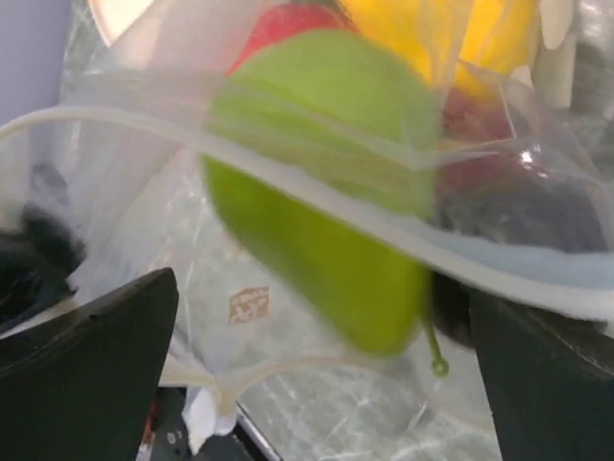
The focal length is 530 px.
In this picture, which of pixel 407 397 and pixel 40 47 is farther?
pixel 40 47

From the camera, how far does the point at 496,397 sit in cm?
12.3

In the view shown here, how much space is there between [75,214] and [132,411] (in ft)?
0.16

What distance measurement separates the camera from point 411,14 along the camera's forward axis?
0.19 metres

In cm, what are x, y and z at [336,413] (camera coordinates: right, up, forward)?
(1.9, -11.9, 34.5)

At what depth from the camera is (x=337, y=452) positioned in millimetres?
348

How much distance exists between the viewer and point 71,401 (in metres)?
0.10

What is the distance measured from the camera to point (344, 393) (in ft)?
1.11

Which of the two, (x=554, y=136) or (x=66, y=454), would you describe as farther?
(x=554, y=136)

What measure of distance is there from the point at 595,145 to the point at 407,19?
0.320 feet

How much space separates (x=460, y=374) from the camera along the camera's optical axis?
0.906 ft

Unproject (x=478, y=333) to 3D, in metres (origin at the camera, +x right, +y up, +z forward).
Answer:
(0.046, -0.027, 0.138)

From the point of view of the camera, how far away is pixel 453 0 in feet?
0.64

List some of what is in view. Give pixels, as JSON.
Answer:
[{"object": "green fruit", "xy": [331, 260]}]

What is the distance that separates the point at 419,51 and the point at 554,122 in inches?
3.03

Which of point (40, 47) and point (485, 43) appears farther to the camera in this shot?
point (40, 47)

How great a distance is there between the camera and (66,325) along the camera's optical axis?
0.340 feet

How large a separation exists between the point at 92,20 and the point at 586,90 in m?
0.46
